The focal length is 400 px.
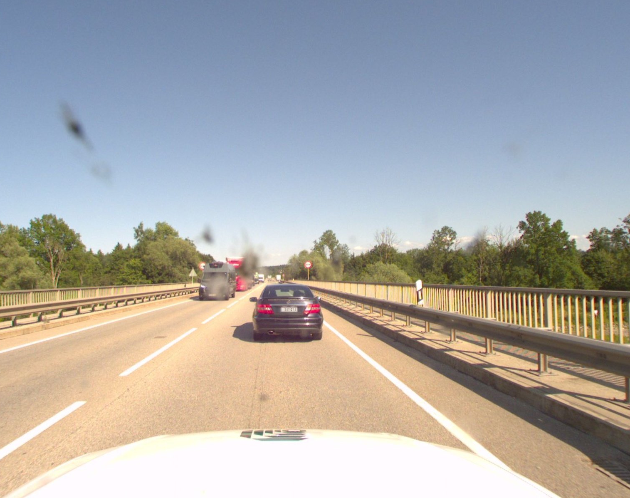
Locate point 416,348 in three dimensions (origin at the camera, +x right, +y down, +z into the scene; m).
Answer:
(2.04, 2.04, 8.55)

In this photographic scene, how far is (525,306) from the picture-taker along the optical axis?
7.97 meters

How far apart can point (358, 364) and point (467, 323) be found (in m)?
1.95

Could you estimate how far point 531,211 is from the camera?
3402 inches

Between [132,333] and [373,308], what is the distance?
838 centimetres

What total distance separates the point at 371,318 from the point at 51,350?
9.02 meters

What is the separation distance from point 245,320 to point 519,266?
8025 centimetres

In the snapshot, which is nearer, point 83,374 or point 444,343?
point 83,374

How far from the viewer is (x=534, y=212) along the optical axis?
86393 millimetres

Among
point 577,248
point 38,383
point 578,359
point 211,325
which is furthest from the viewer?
point 577,248

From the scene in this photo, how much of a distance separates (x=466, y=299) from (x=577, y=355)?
5.64 metres

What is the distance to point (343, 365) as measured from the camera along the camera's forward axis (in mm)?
6910

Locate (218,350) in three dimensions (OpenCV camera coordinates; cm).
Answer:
(-207, 214, 829)

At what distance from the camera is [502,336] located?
6.03 meters

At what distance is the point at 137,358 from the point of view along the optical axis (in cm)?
737

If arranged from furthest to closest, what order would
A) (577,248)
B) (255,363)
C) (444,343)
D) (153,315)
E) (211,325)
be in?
(577,248), (153,315), (211,325), (444,343), (255,363)

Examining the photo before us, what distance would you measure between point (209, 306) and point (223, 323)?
831 cm

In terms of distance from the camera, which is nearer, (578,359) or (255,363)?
(578,359)

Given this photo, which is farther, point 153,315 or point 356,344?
point 153,315

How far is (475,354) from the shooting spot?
704 cm

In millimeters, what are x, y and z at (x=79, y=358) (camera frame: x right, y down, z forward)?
(-4615, 2104, 7272)

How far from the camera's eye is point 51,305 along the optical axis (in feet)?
40.5

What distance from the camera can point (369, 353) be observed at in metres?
8.06
